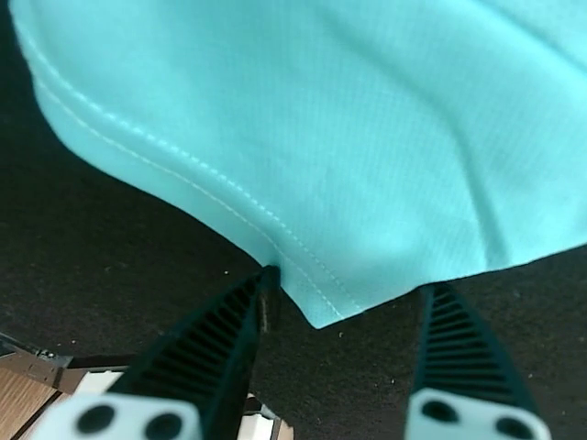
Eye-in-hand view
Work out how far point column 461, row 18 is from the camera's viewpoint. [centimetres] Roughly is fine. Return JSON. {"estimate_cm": 8}
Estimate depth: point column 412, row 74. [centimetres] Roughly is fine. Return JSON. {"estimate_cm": 9}
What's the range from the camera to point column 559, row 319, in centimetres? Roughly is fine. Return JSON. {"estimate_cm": 13}
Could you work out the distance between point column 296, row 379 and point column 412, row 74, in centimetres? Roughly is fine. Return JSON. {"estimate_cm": 14}
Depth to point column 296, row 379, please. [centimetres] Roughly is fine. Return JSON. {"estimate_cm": 18}
